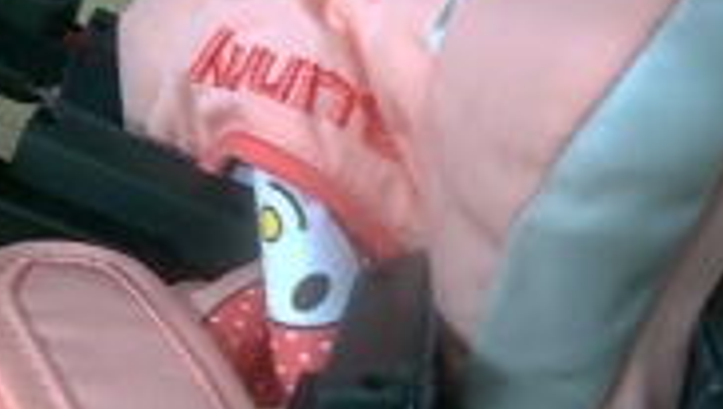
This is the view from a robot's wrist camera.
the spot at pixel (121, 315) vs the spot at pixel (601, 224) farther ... The spot at pixel (121, 315)
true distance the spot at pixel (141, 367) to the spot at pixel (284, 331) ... 1.4 centimeters
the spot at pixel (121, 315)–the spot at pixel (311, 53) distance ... 3.3 centimeters
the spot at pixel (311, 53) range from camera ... 9.0 centimeters
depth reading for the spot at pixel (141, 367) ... 8.6 centimeters
